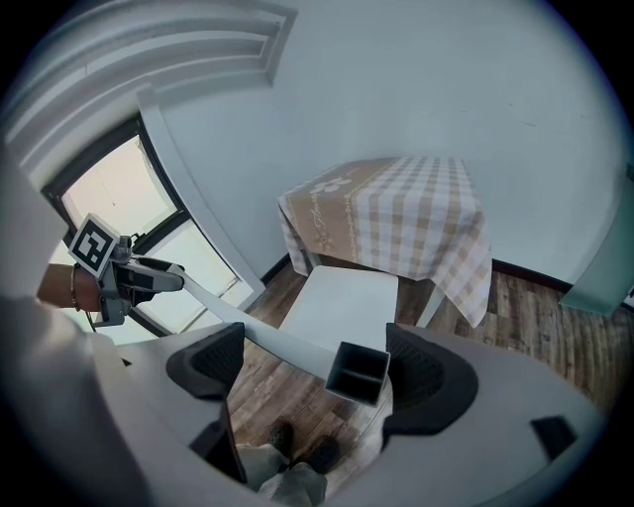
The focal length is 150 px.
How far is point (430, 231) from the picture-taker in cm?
34.5

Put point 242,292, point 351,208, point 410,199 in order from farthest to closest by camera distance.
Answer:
1. point 242,292
2. point 351,208
3. point 410,199

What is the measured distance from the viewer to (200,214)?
81.0 centimetres

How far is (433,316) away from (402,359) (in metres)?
0.98

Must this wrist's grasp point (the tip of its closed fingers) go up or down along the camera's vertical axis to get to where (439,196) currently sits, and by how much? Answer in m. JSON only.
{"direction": "up", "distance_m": 0.200}

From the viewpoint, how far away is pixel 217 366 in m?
0.06

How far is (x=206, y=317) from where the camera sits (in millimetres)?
1151

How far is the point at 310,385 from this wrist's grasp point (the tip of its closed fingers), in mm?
880

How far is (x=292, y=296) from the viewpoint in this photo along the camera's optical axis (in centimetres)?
118.6

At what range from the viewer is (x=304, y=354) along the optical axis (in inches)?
3.62

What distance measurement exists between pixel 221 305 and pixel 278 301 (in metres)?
1.13

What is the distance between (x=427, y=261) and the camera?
1.357 feet

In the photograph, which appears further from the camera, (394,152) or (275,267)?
(275,267)

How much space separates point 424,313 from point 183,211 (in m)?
1.68

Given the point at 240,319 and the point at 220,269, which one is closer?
the point at 240,319

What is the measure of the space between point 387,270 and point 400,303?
504mm

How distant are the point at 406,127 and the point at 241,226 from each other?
1.27 metres

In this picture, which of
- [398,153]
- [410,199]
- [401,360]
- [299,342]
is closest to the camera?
[401,360]

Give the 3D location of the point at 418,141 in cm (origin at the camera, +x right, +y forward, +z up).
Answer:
(58.1, 64.3, 64.0)

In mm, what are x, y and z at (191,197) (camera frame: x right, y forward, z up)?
(-770, 745, 346)

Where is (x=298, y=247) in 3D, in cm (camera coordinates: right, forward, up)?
(-10.4, 88.1, 3.8)

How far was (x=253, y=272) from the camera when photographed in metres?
1.20

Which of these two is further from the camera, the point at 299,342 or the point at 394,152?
the point at 394,152

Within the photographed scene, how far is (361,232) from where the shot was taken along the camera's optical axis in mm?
511

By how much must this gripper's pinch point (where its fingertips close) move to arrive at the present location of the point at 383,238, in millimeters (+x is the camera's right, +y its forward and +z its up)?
(226, 357, 103)

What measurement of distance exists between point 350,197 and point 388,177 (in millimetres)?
200

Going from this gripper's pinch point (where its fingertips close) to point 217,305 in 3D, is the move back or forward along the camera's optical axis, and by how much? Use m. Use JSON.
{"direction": "forward", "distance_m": 0.022}
